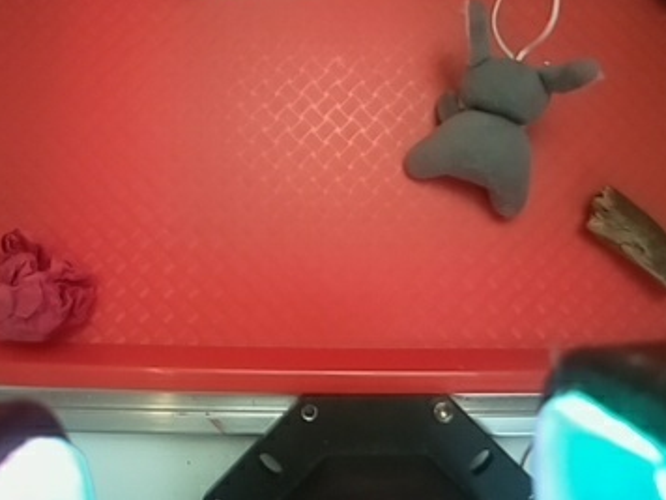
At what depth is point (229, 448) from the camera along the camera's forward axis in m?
0.292

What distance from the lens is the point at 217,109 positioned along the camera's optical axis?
0.296 metres

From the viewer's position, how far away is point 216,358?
11.21 inches

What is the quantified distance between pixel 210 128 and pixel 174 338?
10.2cm

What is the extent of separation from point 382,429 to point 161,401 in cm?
10.4

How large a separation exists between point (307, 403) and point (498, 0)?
0.709 ft

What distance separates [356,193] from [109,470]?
176 millimetres

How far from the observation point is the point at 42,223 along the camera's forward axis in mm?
292

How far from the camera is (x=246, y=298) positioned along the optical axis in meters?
0.294

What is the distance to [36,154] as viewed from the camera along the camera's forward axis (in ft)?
0.960

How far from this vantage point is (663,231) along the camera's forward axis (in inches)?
11.24

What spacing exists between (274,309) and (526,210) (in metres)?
0.130

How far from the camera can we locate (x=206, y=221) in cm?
29.4

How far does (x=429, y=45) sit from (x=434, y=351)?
14.8 centimetres

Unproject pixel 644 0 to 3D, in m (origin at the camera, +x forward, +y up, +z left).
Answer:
(0.304, 0.126, -0.159)

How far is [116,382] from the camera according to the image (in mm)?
279

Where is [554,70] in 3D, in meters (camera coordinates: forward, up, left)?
(0.251, 0.074, -0.091)

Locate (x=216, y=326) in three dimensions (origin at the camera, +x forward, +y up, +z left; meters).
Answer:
(0.293, -0.036, 0.055)
